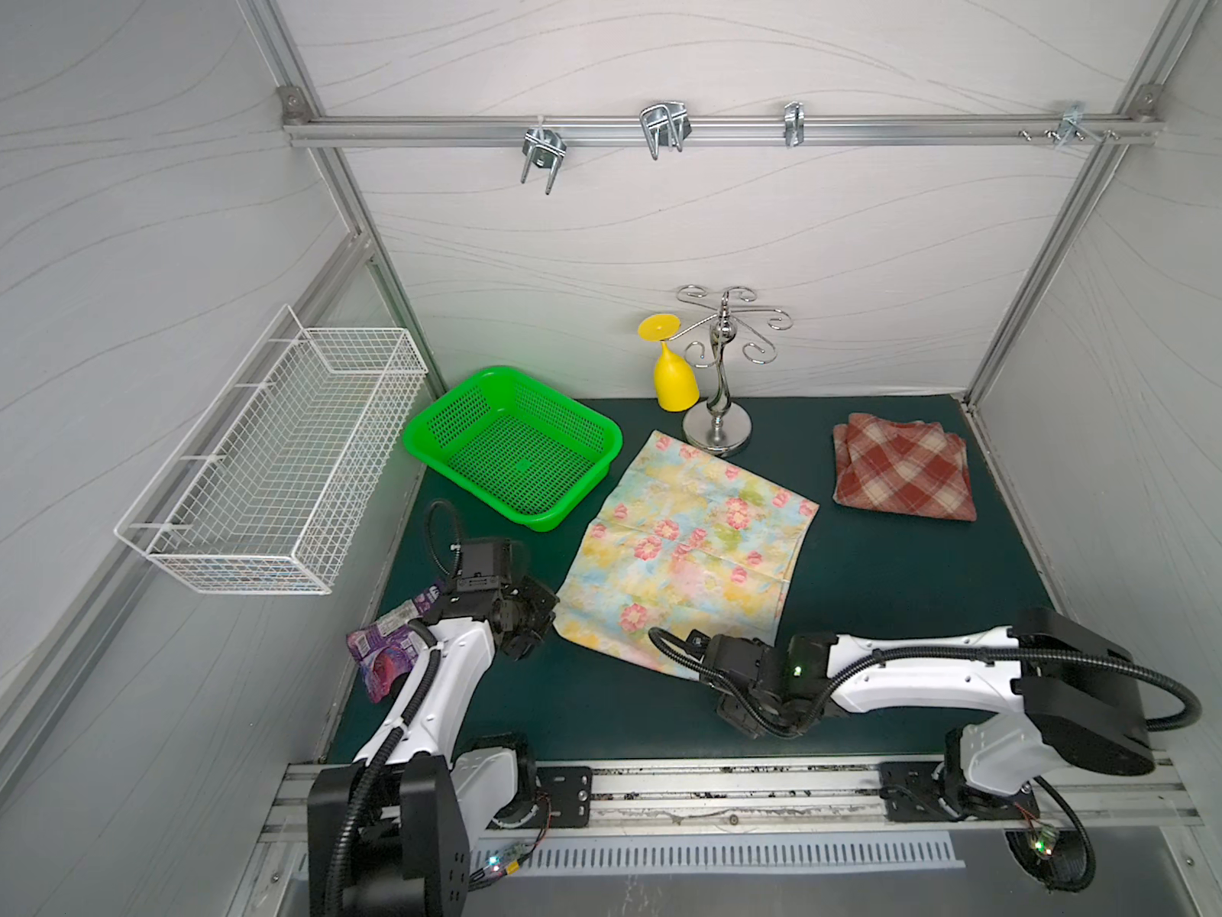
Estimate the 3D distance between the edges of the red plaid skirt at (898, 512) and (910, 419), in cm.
21.3
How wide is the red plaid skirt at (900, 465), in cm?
26.7
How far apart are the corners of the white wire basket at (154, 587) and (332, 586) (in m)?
0.164
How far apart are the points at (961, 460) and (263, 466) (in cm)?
114.8
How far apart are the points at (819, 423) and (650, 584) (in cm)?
49.5
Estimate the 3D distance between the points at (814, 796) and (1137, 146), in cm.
105.1
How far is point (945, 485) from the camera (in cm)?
105.5
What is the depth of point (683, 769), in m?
0.785
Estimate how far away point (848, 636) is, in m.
0.582
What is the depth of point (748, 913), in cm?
68.6
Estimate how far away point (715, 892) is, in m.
0.691
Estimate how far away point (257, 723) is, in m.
0.720
